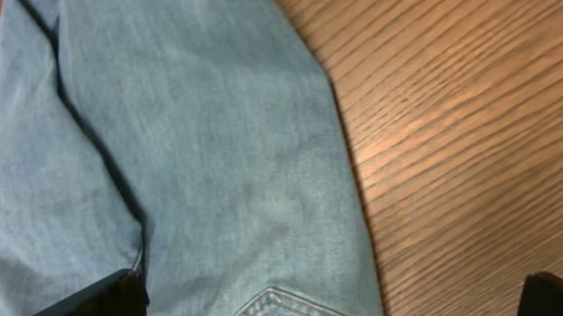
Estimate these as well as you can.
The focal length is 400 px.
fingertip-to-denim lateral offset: 14.6 centimeters left
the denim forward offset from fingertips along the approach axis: 21.2 centimeters
